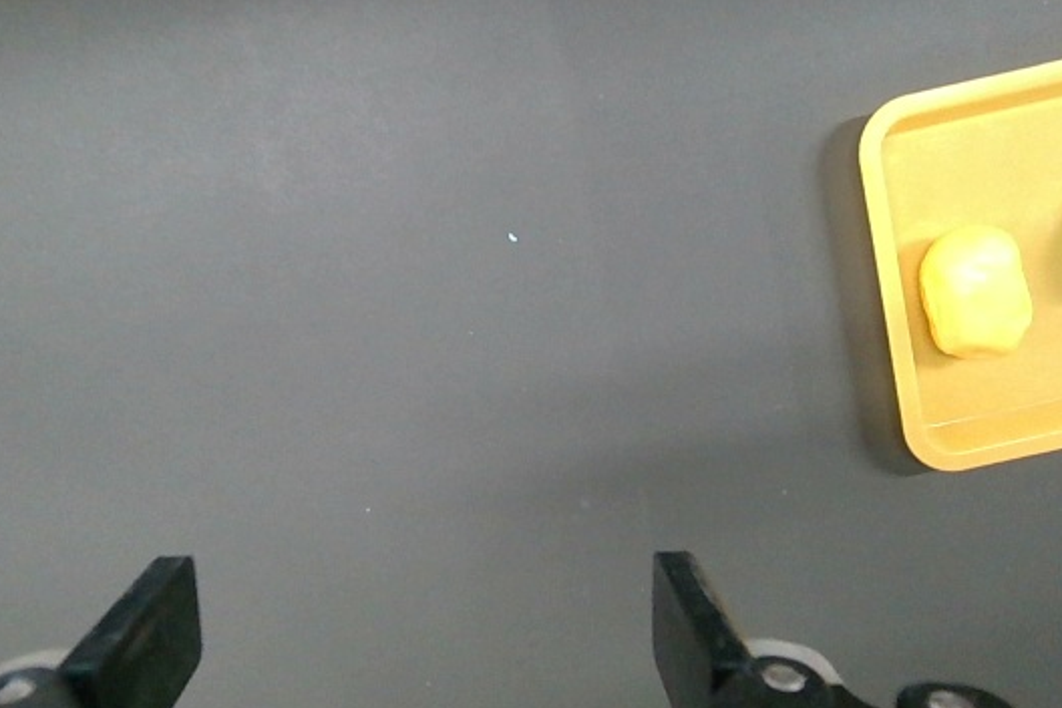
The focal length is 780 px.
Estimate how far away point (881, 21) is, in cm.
53.9
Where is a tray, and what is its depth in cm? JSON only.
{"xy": [1008, 151], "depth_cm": 54.6}
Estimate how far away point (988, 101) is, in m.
0.524
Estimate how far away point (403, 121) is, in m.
0.548
